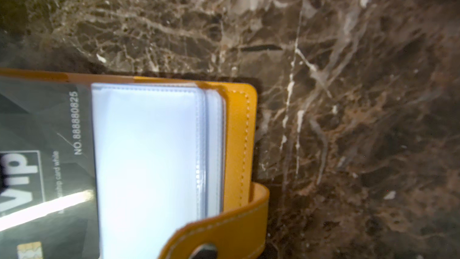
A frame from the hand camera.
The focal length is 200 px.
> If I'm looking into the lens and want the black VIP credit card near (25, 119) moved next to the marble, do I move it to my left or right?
Left.
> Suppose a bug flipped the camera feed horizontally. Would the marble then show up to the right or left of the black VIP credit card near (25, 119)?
Left.
